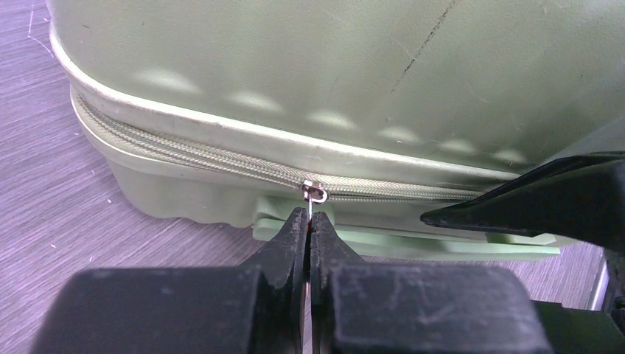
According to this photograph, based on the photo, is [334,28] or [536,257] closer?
[334,28]

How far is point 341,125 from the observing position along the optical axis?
0.13 m

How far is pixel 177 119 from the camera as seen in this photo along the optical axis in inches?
4.67

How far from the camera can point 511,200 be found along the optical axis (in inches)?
4.78

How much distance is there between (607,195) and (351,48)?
8.2 cm

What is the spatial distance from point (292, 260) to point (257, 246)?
17.6 centimetres

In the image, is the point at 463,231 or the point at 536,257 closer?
the point at 463,231

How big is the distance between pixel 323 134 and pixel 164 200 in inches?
4.49

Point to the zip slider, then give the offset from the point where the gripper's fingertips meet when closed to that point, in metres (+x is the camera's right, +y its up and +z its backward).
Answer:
[315, 192], offset (0.004, 0.011, 0.001)

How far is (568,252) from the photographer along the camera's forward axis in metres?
0.37

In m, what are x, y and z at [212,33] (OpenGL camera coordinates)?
(-0.030, 0.044, -0.096)

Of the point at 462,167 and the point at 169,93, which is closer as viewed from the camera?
the point at 169,93

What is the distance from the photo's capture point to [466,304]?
0.103 ft

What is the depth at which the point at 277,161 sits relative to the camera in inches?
5.50

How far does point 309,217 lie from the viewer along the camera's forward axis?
13.5 centimetres

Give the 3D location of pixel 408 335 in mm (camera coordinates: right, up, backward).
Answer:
(9, -15, -29)

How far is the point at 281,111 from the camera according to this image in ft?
0.40

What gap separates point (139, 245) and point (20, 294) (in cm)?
6.9
